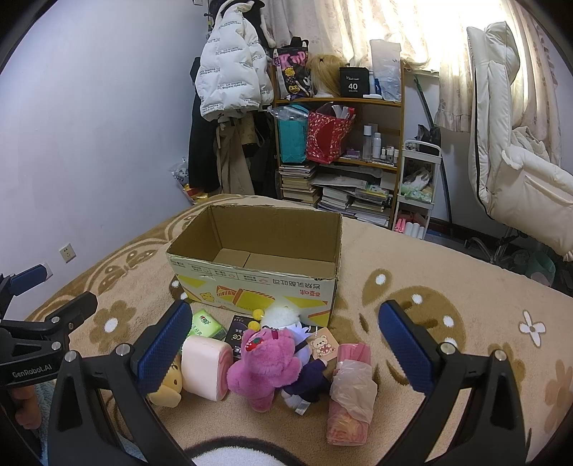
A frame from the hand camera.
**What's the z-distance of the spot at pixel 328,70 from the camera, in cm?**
86.2cm, roughly.

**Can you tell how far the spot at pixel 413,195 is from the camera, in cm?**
Roughly 92.3cm.

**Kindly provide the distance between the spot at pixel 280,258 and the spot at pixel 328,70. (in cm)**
roughly 100.8cm

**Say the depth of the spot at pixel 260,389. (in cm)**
That's 19.4cm.

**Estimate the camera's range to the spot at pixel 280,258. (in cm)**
42.9cm from the camera.

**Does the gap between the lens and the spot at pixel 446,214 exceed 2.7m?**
no

